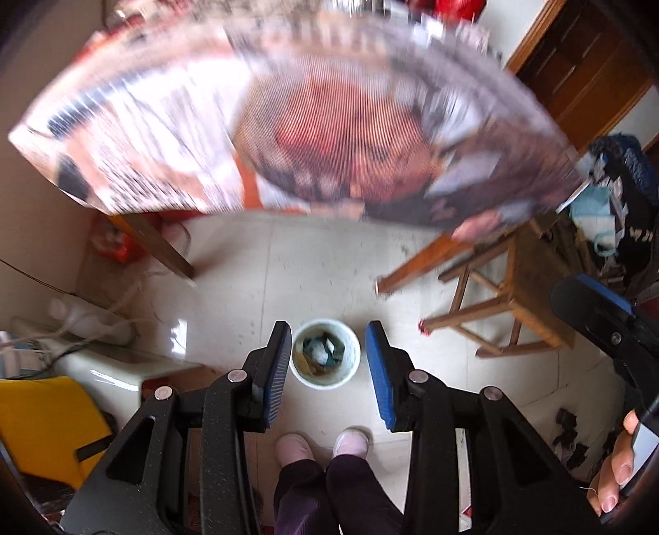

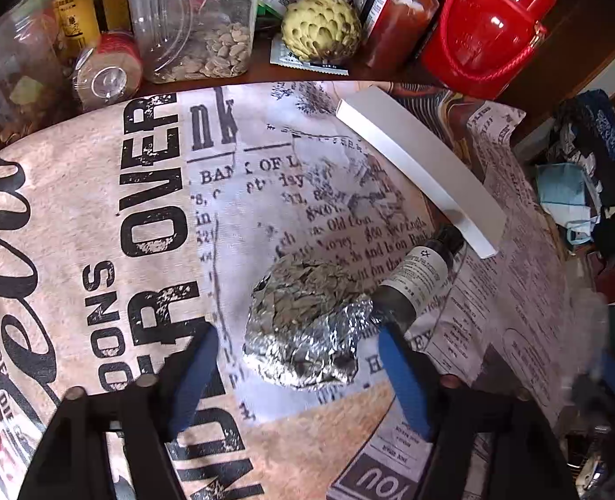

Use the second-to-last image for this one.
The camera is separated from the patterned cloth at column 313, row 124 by 7.4 in.
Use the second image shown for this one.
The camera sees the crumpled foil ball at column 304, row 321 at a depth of 3.7 in.
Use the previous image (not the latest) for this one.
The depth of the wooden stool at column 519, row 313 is 18.1 in.
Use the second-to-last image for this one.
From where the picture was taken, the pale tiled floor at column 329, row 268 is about 34.4 in away.
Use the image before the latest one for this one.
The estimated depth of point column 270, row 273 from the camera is 32.7 in.
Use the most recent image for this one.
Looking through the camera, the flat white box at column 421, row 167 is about 6.5 in away.
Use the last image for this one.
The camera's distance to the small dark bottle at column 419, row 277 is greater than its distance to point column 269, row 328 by 1.4 in.
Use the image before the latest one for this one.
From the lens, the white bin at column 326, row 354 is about 27.5 in away.
